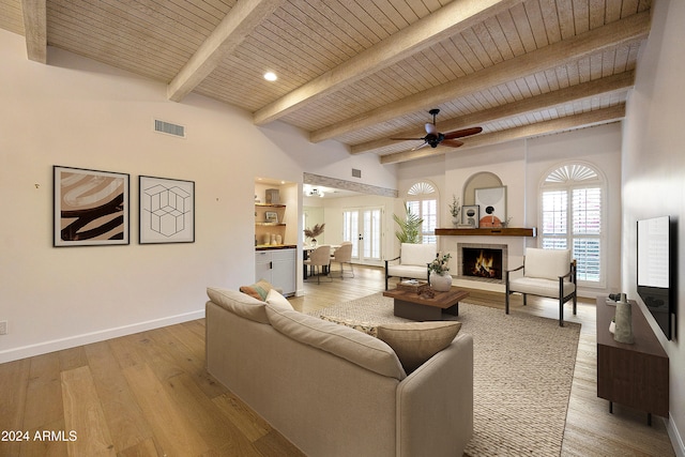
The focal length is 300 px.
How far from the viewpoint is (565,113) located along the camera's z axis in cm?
487

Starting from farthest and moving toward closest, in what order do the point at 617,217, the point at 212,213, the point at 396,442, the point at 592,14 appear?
the point at 617,217
the point at 212,213
the point at 592,14
the point at 396,442

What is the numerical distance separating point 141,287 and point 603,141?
24.9 feet

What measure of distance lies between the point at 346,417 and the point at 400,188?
24.3 ft

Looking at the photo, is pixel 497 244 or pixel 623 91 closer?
pixel 623 91

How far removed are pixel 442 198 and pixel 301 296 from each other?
4.43 meters

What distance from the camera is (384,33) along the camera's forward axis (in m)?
2.79

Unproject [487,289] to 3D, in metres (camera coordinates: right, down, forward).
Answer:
(2.94, 1.24, 6.11)

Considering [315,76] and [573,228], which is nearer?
[315,76]

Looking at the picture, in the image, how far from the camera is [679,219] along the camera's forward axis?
5.51 feet

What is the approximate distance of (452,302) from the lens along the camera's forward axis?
391 centimetres

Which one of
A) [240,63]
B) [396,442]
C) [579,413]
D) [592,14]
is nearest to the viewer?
[396,442]

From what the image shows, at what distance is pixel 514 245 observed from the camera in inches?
237

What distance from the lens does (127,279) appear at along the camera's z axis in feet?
11.8

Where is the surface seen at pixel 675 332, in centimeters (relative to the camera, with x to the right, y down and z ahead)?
(196, 61, 177)

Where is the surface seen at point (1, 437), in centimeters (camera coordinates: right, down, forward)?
(-207, 127, 183)

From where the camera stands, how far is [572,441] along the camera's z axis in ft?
5.98

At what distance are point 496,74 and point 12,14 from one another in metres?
4.68

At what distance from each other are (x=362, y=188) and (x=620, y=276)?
501 cm

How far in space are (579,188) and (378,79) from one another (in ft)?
14.6

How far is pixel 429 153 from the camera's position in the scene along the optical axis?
670 centimetres

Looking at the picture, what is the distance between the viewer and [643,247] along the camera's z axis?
2365mm

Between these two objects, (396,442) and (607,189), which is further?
(607,189)
